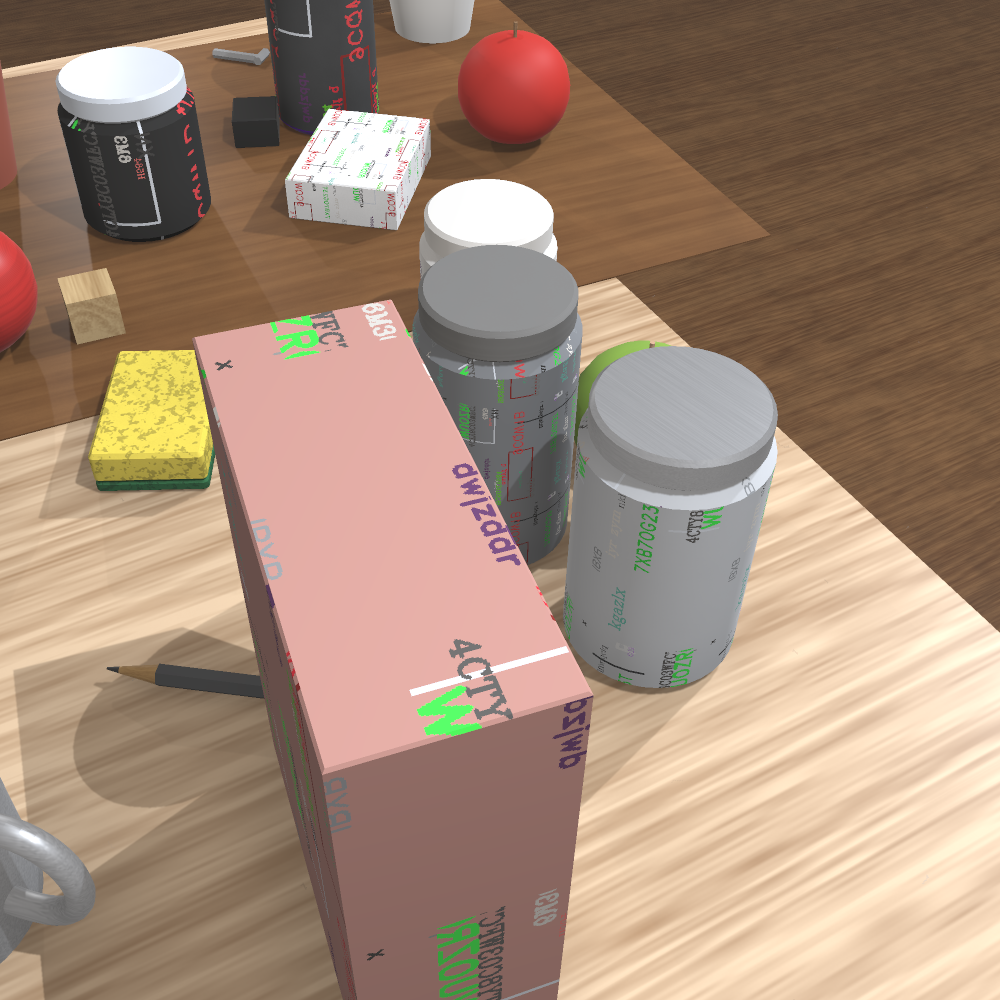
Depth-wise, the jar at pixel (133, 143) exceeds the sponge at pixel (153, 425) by 10.9 centimetres.
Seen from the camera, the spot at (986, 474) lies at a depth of 196.1 centimetres.
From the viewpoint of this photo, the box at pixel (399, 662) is 26.5 centimetres away.
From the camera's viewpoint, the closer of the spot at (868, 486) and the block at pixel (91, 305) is the block at pixel (91, 305).
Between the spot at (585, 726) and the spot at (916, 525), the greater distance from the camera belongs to the spot at (916, 525).
